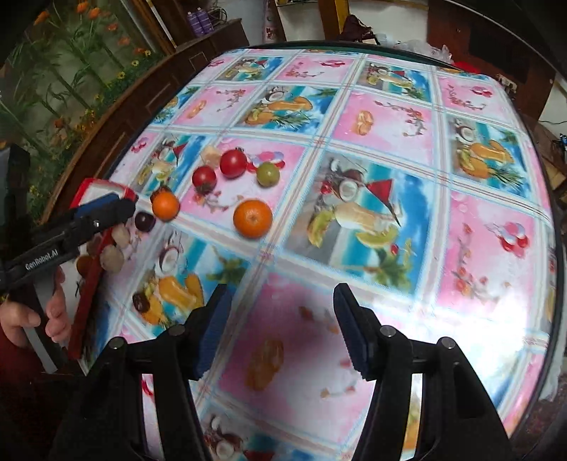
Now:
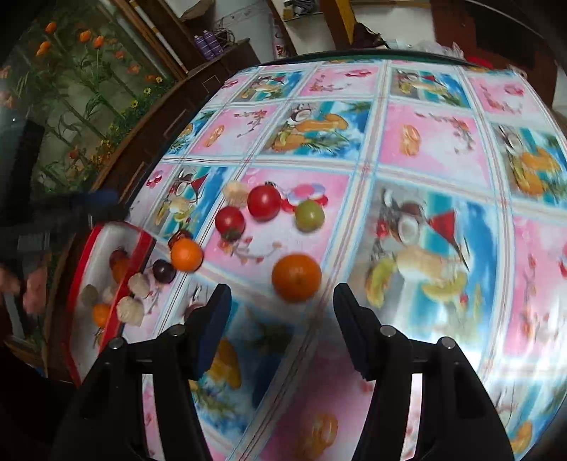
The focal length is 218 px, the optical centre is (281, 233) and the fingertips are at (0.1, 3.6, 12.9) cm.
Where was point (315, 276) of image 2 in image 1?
[268, 220]
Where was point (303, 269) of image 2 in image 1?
[258, 213]
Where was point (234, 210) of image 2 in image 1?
[208, 169]
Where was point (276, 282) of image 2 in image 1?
[236, 224]
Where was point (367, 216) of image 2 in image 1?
[315, 178]
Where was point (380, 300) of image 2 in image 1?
[319, 241]
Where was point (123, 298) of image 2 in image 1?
[106, 247]
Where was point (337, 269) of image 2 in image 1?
[286, 216]
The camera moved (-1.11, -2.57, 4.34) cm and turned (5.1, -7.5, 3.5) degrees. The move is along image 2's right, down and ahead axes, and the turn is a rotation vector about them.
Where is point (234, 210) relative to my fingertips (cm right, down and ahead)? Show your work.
In image 1: (208, 169)
Lens distortion: too large to triangulate
Depth ≈ 19.5 cm
Right of the camera ≈ -4.3 cm
Down from the camera ≈ -2.2 cm
From the fingertips = (right, down, depth) - fingertips = (-4.3, -2.2, 19.5) - (0.1, 3.6, 12.9) = (-4.4, -5.8, 6.6) cm
Would closing now pinch that exact spot? no
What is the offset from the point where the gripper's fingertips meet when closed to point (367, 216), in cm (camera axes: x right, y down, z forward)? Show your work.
In image 1: (315, 178)
Lens distortion: too large to triangulate
Depth ≈ 16.6 cm
Right of the camera ≈ 7.0 cm
Down from the camera ≈ -1.4 cm
From the fingertips = (right, down, depth) - fingertips = (7.0, -1.4, 16.6) - (0.1, 3.6, 12.9) = (6.9, -5.0, 3.7) cm
Would closing now pinch that exact spot? no
